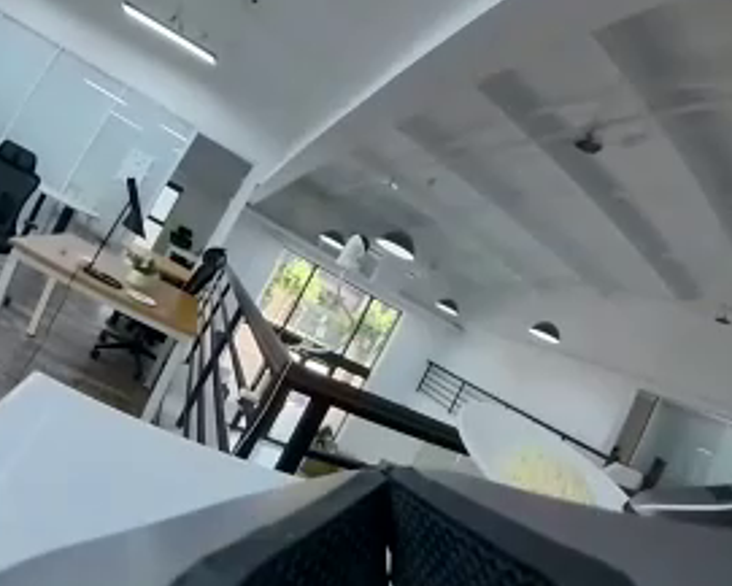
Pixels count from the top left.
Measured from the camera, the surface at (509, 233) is 5.79 m away.
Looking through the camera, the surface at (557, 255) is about 5.62 m away.
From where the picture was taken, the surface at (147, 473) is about 0.33 m away.
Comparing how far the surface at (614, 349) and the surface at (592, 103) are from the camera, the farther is the surface at (614, 349).
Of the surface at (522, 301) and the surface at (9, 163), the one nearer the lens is the surface at (9, 163).
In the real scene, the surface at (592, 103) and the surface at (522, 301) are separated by 4.39 m, point to point.
